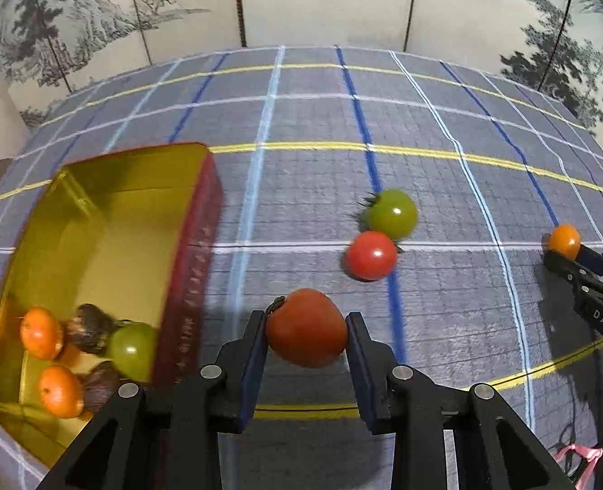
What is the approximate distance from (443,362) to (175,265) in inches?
6.54

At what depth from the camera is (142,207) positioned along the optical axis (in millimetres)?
216

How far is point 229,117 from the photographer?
0.942ft

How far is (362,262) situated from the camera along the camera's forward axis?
0.535ft

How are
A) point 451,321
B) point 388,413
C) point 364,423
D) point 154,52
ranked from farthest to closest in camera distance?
point 154,52 → point 451,321 → point 364,423 → point 388,413

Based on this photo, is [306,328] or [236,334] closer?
[306,328]

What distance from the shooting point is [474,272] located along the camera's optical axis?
7.07 inches

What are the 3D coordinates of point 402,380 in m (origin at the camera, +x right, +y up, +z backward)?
(0.030, -0.040, -0.072)

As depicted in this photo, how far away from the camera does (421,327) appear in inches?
6.31

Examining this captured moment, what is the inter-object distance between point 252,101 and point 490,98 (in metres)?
0.394

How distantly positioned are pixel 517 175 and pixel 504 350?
206 mm

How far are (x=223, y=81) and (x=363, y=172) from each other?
270 millimetres

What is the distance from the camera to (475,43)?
0.560 metres

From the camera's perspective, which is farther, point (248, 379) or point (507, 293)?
point (507, 293)

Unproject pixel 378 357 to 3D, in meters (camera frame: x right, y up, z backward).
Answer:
(0.026, -0.038, -0.086)

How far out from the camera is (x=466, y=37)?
55.8 cm

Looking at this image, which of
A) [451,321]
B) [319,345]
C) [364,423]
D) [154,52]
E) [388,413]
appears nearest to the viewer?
[388,413]

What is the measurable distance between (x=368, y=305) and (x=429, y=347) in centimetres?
4.9

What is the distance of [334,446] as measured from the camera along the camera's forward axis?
123 millimetres

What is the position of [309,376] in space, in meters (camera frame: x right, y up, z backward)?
(0.004, -0.075, -0.147)

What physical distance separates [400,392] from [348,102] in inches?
12.43

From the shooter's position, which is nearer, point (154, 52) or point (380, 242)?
point (380, 242)

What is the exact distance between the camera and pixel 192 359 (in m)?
0.144
